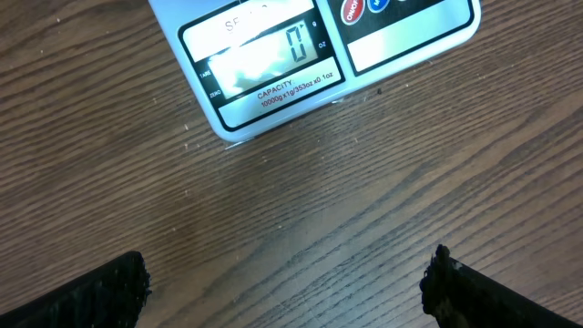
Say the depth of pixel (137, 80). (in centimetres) It's 16.4 centimetres away.
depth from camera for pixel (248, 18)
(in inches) Pixel (248, 18) sits about 5.6 inches away.
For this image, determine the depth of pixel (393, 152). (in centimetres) Its depth is about 17.5 centimetres.
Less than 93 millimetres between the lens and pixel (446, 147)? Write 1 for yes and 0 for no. 0
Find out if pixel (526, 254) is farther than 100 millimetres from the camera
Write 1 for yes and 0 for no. 1
